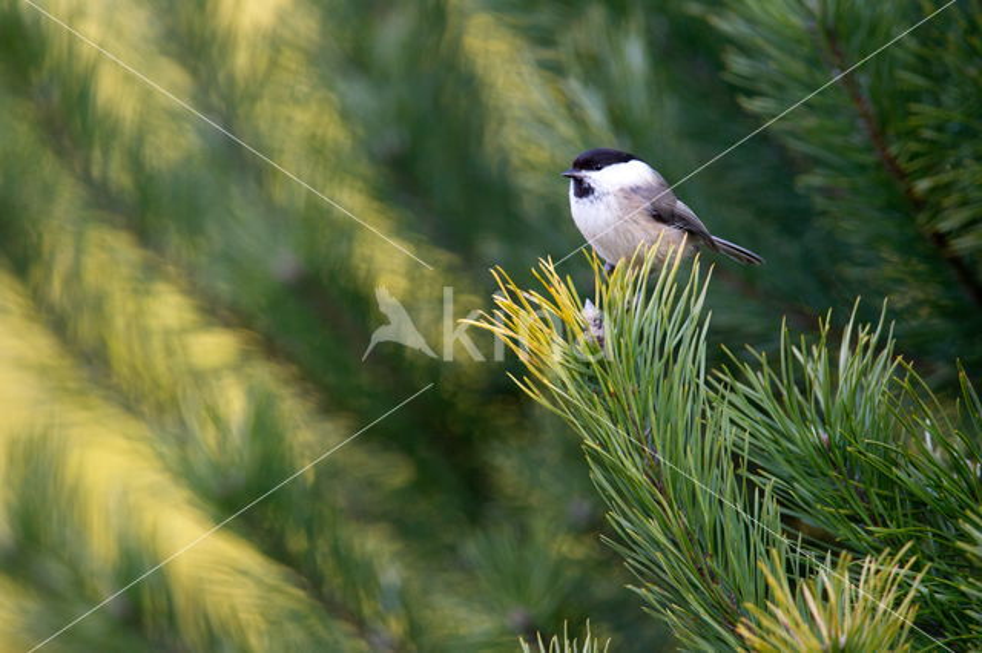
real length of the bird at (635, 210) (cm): 11.0
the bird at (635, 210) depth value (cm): 79.1
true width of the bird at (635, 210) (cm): 5.6
